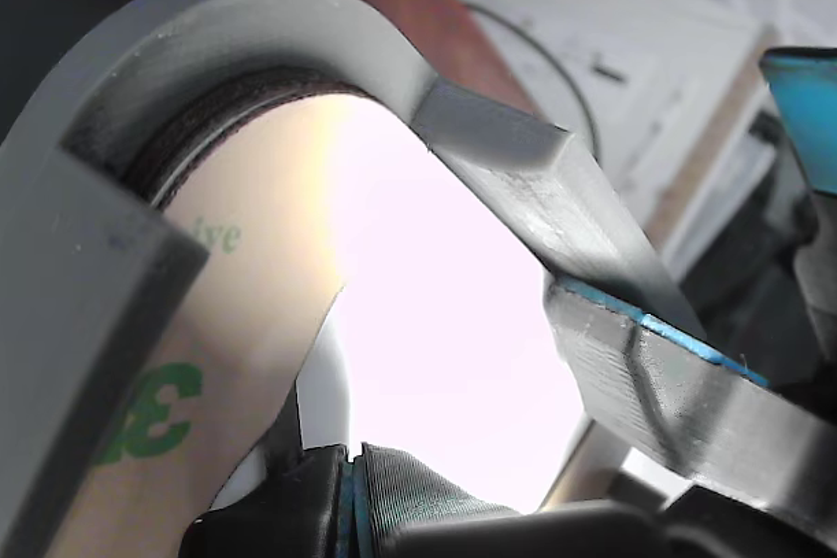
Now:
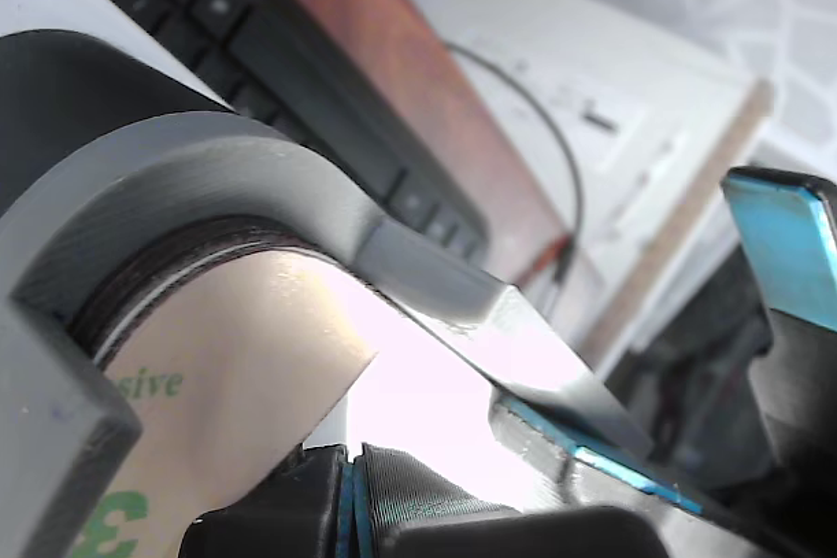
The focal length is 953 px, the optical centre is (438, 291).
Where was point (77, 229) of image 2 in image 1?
[131, 72]
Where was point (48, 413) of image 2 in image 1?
[105, 244]
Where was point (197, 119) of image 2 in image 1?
out of view
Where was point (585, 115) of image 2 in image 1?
[594, 68]
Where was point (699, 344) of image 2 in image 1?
[719, 292]
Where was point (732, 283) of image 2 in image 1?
[748, 230]
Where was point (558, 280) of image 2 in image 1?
hidden
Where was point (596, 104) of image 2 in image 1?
[604, 57]
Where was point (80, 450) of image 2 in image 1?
[141, 276]
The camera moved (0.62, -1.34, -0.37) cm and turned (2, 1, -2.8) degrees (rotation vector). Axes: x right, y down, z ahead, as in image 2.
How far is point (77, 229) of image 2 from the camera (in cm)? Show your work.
Match in image 1: (131, 72)
Lens distortion: too large to triangulate
Depth ~ 8.9 cm
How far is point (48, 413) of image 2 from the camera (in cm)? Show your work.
Match in image 1: (105, 244)
Lens distortion: too large to triangulate
Depth ~ 7.7 cm
